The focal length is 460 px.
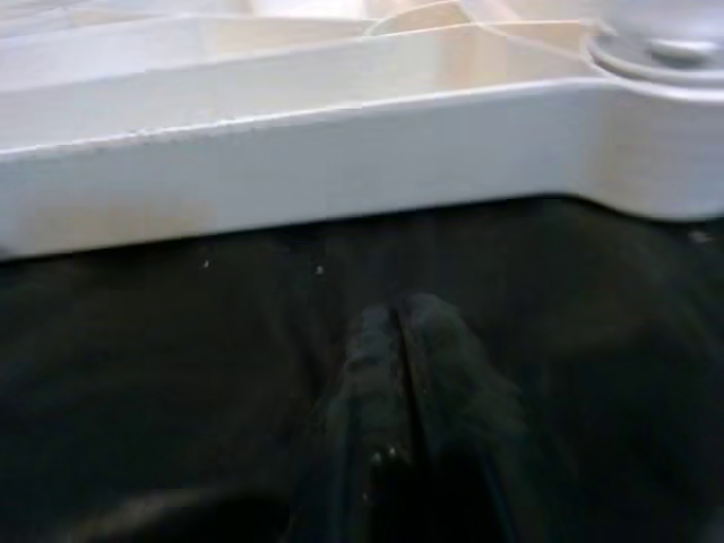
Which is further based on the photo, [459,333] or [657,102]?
[657,102]

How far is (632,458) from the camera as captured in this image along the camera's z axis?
0.100 m

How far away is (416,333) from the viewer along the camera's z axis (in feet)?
0.260

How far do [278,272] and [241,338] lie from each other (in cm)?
3.0

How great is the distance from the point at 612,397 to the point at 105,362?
13.9 cm

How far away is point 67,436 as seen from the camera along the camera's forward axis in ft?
0.391

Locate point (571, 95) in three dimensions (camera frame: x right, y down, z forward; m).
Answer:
(0.065, -0.053, 0.143)

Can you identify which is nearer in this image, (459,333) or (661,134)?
(459,333)

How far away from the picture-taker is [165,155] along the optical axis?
147 millimetres

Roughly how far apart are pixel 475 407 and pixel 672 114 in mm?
122

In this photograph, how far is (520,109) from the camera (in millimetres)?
145

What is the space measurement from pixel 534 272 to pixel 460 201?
3.7 centimetres

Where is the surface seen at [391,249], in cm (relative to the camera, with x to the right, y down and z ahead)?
(1.0, -0.6, 15.9)

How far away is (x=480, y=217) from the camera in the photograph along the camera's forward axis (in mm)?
169

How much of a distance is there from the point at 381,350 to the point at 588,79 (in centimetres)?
11.7

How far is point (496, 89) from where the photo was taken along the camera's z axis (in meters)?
0.139

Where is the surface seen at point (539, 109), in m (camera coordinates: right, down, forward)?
(0.056, -0.050, 0.145)

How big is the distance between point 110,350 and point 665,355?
157 mm

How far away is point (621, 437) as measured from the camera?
0.103 m

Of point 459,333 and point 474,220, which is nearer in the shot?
point 459,333

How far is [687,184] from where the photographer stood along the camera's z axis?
0.482ft
